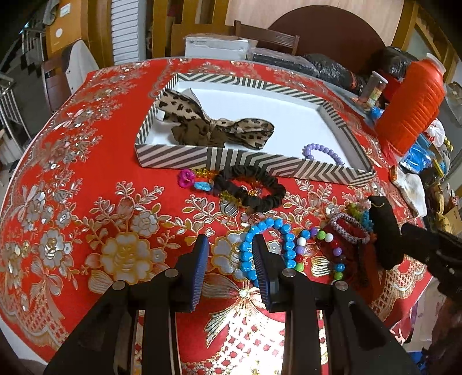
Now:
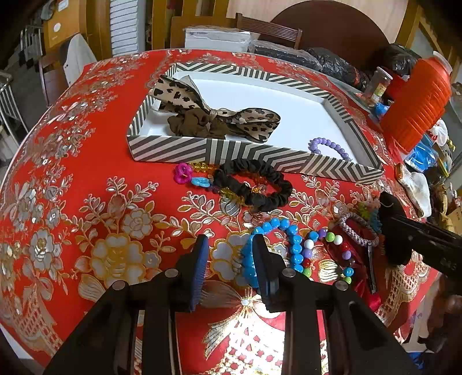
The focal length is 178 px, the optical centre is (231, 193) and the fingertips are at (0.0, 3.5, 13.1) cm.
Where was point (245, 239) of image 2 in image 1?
[243, 237]
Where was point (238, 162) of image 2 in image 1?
[236, 168]
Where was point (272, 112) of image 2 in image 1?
[266, 121]
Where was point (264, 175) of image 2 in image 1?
[259, 179]
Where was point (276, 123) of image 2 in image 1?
[271, 131]
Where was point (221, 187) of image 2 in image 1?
[220, 190]
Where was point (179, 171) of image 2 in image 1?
[183, 176]
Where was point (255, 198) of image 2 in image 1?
[251, 199]
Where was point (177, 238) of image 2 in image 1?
[181, 236]
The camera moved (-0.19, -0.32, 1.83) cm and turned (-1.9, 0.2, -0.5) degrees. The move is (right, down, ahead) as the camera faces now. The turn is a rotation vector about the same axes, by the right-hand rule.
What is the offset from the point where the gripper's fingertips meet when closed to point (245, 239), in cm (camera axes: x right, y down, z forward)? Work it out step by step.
Same point in image 1: (243, 237)
Lens distortion: small
Corrected for the turn = (243, 237) rotated by (1.9, -0.2, 0.5) degrees = (242, 231)
Disparity in y = 231 - 239 = -8 px, too small to triangulate
Estimated depth: about 14.7 cm
Right of the camera = (x - centre x) * depth / focal length = (245 - 231) * 14.7 / 178 = 1.2 cm
Down from the camera = (y - centre y) * depth / focal length = (239 - 193) * 14.7 / 178 = 3.8 cm
From the fingertips = (right, down, depth) - fingertips = (1.2, 3.8, 14.7) - (0.0, 3.5, 13.1) = (1.2, 0.3, 1.6) cm
Is that point where the fingertips would close? maybe
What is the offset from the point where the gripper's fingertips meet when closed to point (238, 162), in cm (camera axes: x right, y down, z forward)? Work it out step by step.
Same point in image 1: (236, 168)
Lens distortion: small
Corrected for the turn = (236, 168) rotated by (1.9, -0.2, 0.5) degrees = (236, 162)
Disparity in x = 236 - 238 = -2 px, too small to triangulate
Estimated depth: about 16.1 cm
Right of the camera = (x - centre x) * depth / focal length = (238 - 231) * 16.1 / 178 = 0.6 cm
Down from the camera = (y - centre y) * depth / focal length = (162 - 193) * 16.1 / 178 = -2.8 cm
From the fingertips = (right, down, depth) - fingertips = (0.6, -2.8, 16.1) - (0.0, 3.5, 13.1) = (0.6, -6.3, 3.0) cm
Is that point where the fingertips would close? no
